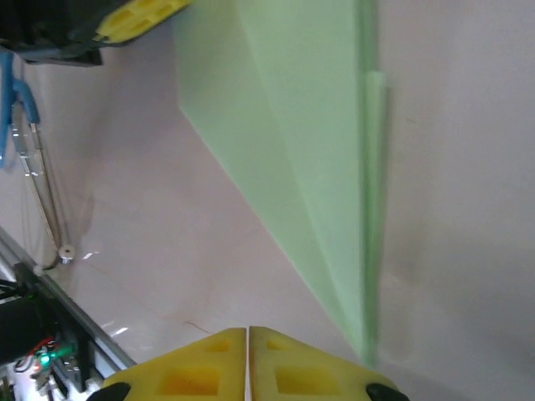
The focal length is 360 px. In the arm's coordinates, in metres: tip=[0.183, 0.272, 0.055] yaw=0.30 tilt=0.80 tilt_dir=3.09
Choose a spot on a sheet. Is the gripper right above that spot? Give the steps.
Sheet: at (299, 136)
Spot straight below the gripper: (337, 292)
Error right in the image ≈ -0.018 m
Error up in the image ≈ 0.054 m
Image right, in the arm's axes = (cos(yaw), sin(yaw)) = (cos(0.30), sin(0.30)) = (0.955, 0.296)
Image up, in the arm's axes = (-sin(yaw), cos(yaw)) = (-0.296, 0.955)
Move = error right × image right + error up × image up = -0.018 × (0.955, 0.296) + 0.054 × (-0.296, 0.955) = (-0.033, 0.046) m
Target = tip + move = (0.183, 0.272) + (-0.033, 0.046) = (0.150, 0.318) m
Distance to move = √((-0.033)² + 0.046²) = 0.057 m
Lined up (within 0.02 m)? 0.057 ≥ 0.02, so no
